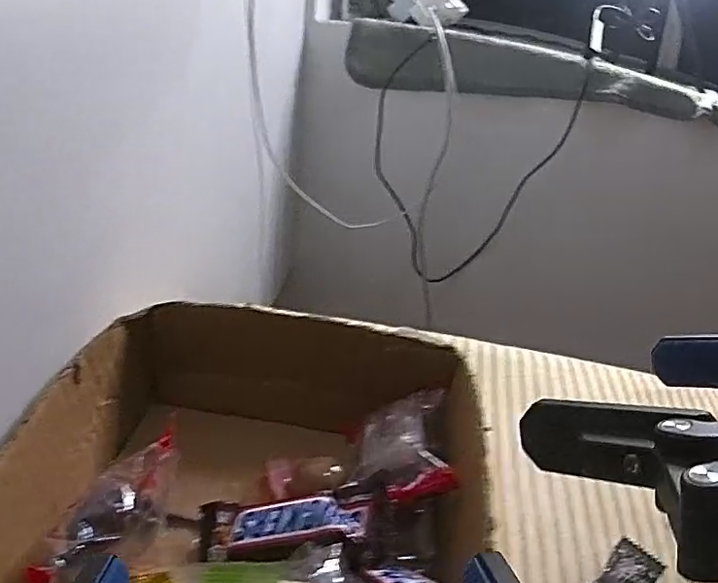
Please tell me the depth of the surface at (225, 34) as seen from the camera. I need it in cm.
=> 40.2 cm
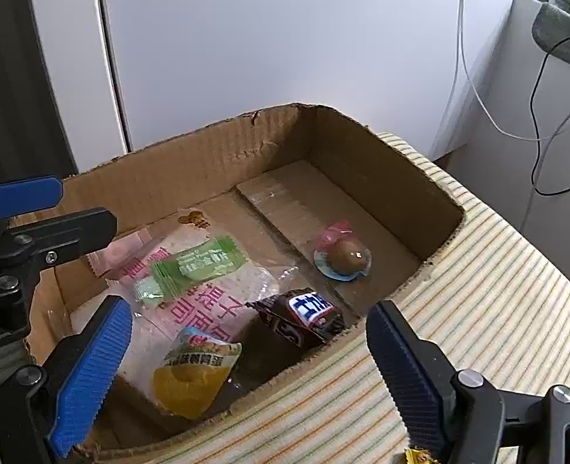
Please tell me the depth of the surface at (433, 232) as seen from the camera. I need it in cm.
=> 24.9 cm
